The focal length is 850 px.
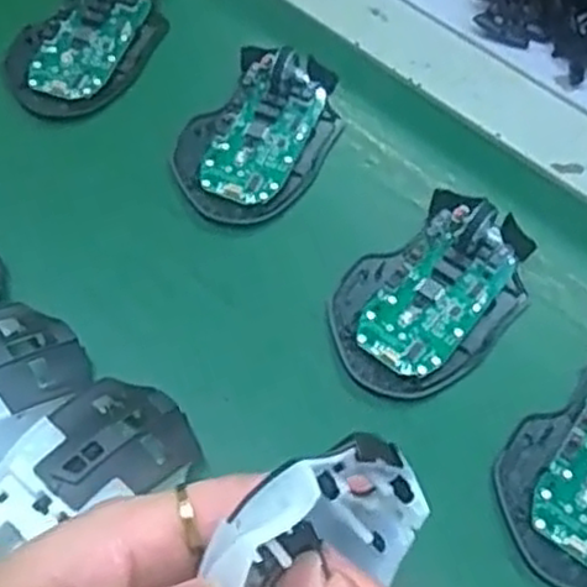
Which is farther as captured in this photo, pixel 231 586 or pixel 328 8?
pixel 328 8

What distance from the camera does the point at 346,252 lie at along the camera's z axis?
1.421 feet

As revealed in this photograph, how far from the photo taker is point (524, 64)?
0.51m

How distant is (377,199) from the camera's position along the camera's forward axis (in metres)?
0.45

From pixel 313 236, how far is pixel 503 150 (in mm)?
123

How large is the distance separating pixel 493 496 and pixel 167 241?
203 mm

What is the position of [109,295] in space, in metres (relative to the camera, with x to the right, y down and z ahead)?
(-0.093, 0.001, 0.429)

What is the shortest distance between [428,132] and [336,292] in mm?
121

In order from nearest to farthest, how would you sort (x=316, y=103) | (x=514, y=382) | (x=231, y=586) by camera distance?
(x=231, y=586) < (x=514, y=382) < (x=316, y=103)

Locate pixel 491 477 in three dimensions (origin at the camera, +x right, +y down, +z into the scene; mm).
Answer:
(87, 81, 379)

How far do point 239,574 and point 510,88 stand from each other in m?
0.35

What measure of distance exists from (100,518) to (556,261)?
10.66 inches

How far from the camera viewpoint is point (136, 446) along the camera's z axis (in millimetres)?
352

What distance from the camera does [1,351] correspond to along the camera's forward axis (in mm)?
368

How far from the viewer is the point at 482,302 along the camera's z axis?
0.42 m

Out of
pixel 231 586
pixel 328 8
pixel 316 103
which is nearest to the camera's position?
pixel 231 586

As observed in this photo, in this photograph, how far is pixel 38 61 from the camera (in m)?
0.48

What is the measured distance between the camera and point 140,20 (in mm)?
504

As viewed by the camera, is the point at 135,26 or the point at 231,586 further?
the point at 135,26

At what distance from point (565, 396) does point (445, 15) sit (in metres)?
0.25

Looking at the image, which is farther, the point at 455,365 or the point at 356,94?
the point at 356,94

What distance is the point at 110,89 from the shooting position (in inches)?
19.02

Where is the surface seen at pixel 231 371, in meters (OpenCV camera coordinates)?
(-0.030, 0.038, 0.411)
